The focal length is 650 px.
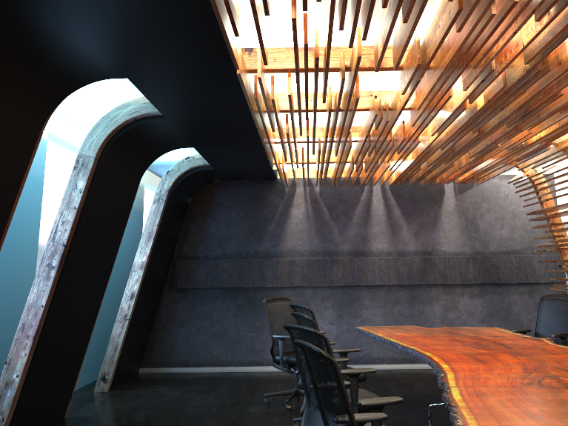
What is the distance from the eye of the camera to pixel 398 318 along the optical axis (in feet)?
36.2

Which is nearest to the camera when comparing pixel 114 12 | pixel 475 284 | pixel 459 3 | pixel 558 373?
pixel 459 3

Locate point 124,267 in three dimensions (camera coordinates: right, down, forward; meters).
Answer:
(-2.80, 0.92, 11.83)

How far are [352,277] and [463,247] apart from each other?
1917 mm

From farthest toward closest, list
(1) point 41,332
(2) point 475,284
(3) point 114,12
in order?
(2) point 475,284, (1) point 41,332, (3) point 114,12

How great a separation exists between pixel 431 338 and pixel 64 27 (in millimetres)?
5177

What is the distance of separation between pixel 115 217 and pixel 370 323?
16.9 ft

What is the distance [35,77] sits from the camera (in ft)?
14.6

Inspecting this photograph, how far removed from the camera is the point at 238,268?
11172 mm

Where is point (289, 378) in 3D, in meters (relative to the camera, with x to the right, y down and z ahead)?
(0.10, 2.41, 10.29)

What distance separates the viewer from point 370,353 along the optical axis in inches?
433

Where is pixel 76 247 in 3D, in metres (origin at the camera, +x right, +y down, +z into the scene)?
(-2.02, 0.32, 6.56)

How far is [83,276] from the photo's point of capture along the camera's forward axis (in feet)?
23.0

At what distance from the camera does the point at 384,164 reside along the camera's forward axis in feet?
30.5

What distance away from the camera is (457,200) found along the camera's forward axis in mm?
11144

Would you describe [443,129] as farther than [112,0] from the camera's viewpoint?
Yes

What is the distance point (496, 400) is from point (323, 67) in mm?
2440

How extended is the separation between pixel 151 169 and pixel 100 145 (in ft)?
22.6

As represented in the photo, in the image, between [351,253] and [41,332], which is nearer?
[41,332]

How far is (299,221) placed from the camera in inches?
442

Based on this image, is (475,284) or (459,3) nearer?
(459,3)

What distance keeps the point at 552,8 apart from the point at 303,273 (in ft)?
26.4

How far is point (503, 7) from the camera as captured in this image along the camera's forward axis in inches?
135
